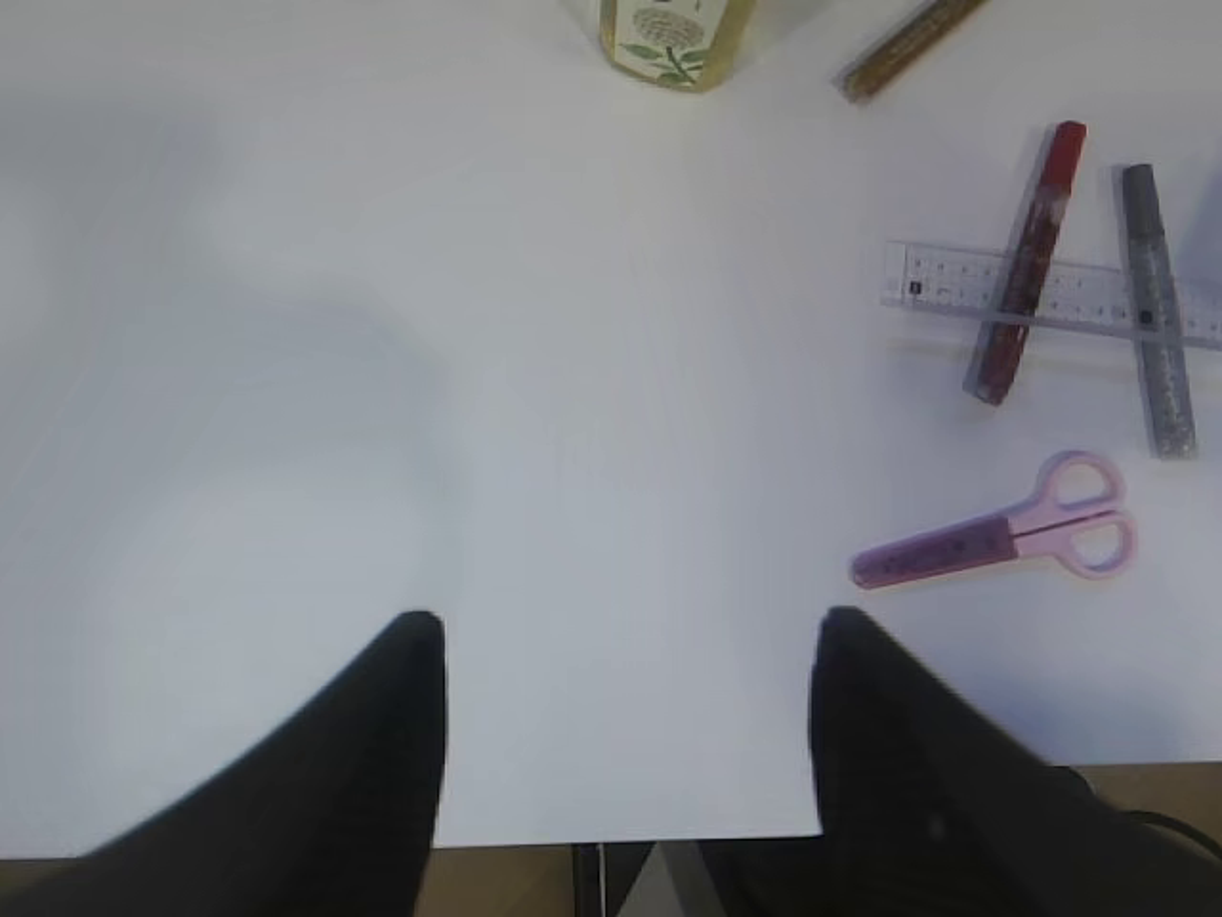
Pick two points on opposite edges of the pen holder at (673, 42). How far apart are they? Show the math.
Physical size ≈ 5.6 cm
Opposite edges: (604, 45), (737, 45)
Size in pixels = 737 − 604 = 133 px
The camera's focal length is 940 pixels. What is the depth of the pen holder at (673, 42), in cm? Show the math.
Depth = focal length × physical size ÷ size in pixels = 940 × 5.6 ÷ 133 = 39.6 cm
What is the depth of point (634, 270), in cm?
40.7
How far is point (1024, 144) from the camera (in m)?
0.427
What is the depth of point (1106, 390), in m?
0.416
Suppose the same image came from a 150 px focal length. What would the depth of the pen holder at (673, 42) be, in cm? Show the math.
Depth = focal length × physical size ÷ size in pixels = 150 × 5.6 ÷ 133 = 6.3 cm
